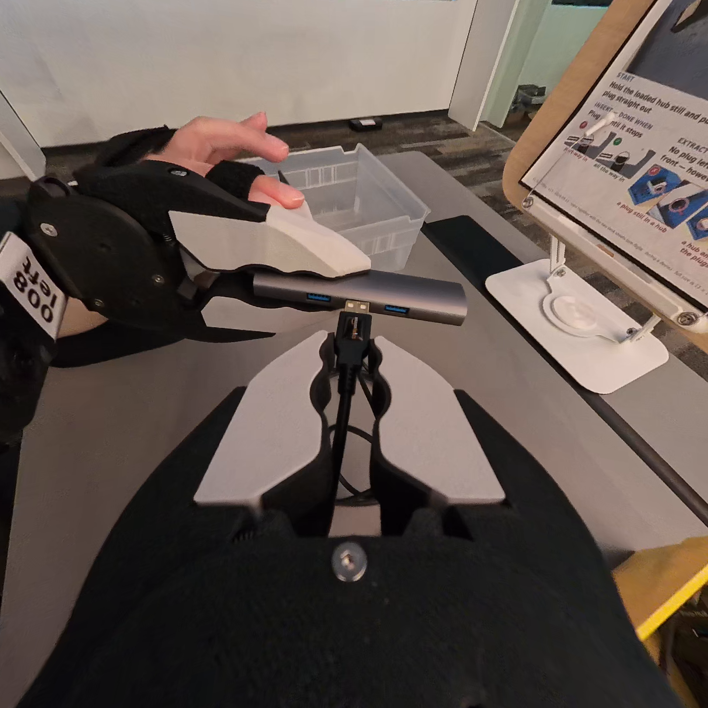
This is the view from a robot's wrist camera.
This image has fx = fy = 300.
closest to lens, pixel (495, 124) or pixel (90, 112):
Pixel (90, 112).
distance from camera to pixel (185, 103):
2.1m.
deeper of pixel (130, 561) and pixel (706, 194):
Pixel (706, 194).
depth to pixel (219, 41):
1.9m.
Distance (pixel (706, 194), pixel (219, 41)):
2.8m.
